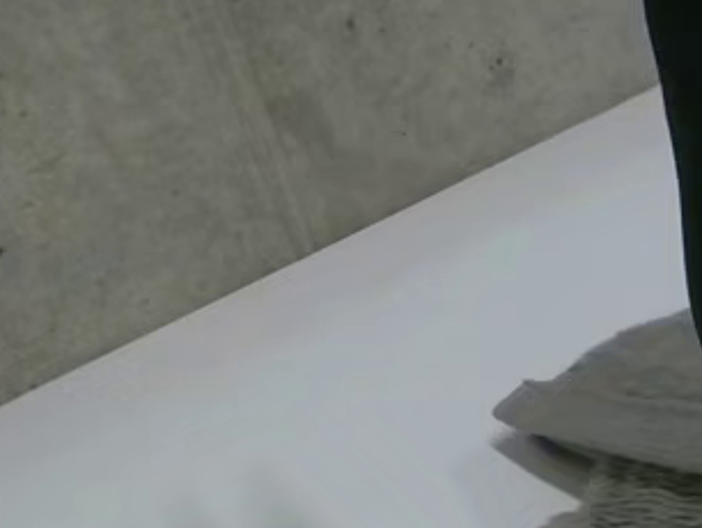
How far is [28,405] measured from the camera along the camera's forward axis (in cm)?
60.7

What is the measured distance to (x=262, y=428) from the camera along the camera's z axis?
1.640 feet

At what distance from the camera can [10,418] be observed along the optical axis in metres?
0.592

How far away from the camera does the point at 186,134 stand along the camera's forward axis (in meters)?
0.657

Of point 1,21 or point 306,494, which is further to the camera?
point 1,21

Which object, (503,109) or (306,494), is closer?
(306,494)

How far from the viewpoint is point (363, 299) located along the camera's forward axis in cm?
60.9

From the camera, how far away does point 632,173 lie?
0.668 metres

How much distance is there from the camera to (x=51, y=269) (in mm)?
631

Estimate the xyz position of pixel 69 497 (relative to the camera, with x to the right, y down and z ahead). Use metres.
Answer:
(-0.153, 0.126, 0.486)

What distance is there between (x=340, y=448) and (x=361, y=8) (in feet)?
1.232

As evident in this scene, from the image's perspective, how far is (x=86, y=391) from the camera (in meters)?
0.598

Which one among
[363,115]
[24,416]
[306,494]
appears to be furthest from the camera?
[363,115]

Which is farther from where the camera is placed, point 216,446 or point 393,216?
point 393,216

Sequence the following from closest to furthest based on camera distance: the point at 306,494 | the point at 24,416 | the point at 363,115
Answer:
the point at 306,494
the point at 24,416
the point at 363,115

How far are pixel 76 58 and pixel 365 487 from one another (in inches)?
14.64

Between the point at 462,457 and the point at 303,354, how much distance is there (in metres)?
0.155

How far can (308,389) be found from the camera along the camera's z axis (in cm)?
52.5

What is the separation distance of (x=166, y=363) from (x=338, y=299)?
0.406 feet

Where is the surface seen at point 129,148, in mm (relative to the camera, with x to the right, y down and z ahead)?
(-161, -84, 642)

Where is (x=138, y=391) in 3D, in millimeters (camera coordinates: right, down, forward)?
(-137, 82, 576)

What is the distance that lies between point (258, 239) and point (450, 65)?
0.702 ft

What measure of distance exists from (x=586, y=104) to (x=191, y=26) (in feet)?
1.149
